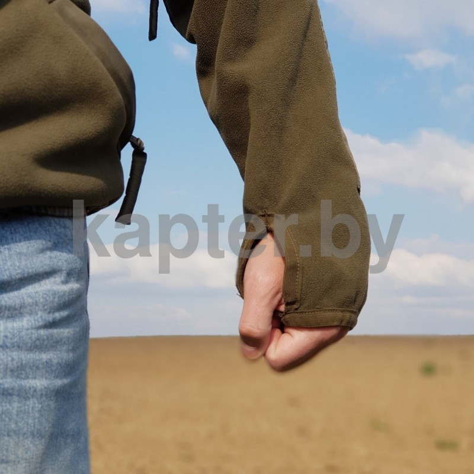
depth from camera for the black drawstring cord seen at column 133, row 181
(Unit: inches) The depth is 33.0 inches.
How far is point column 221, row 112 from where the picture was taken in inches? Close to 31.5 inches.
Quick one: depth of point column 259, row 78 in inches? That's 30.2 inches.
Distance of point column 269, row 308 from the lens in inches? Depth: 29.3 inches.
So is point column 316, row 307 further from the camera than 59 inches, would you say? Reply YES or NO. NO
